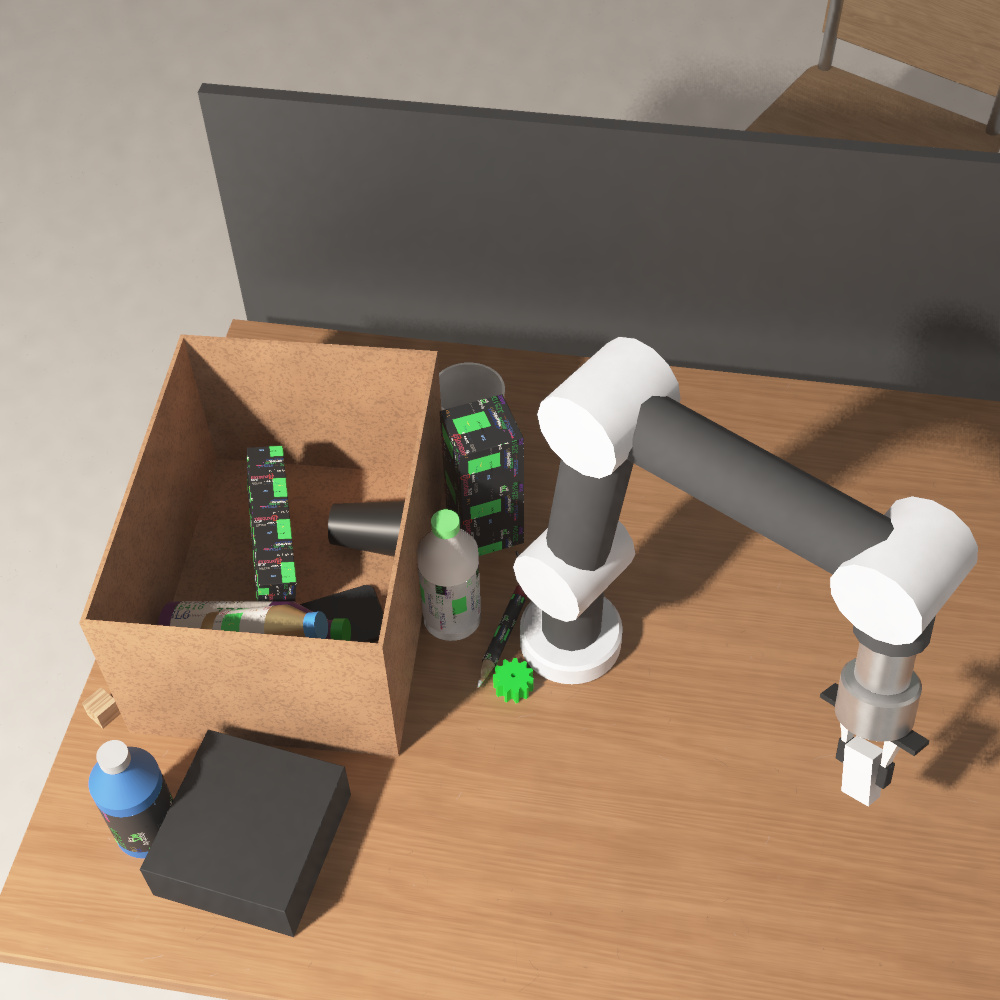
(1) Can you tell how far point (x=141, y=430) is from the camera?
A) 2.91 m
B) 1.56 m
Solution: A
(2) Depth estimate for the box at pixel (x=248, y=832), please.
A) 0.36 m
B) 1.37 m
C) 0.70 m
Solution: B
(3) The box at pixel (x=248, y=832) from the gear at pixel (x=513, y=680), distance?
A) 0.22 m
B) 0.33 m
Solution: B
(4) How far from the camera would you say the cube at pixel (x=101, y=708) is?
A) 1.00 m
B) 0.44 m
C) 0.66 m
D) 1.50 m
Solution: D
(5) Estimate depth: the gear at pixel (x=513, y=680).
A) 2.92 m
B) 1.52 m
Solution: B
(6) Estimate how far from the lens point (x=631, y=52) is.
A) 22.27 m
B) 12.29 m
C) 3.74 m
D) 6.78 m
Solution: C
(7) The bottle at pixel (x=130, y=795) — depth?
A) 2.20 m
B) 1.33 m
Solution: B
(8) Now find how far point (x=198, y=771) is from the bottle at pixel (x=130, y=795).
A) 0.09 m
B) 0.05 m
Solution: A
